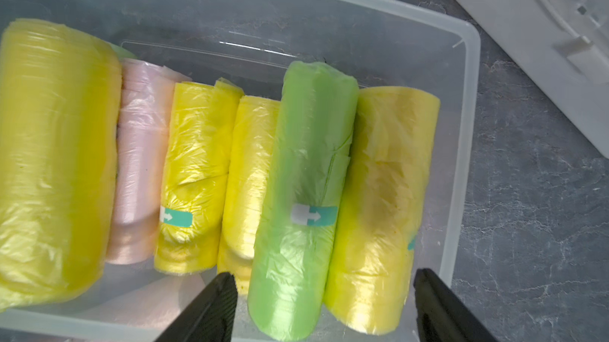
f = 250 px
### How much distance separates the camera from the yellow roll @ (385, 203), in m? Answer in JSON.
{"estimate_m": 0.143}

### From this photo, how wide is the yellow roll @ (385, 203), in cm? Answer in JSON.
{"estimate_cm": 5.0}

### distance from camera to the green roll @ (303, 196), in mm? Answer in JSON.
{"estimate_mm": 138}

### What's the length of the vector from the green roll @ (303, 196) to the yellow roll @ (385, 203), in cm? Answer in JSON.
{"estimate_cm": 4.7}

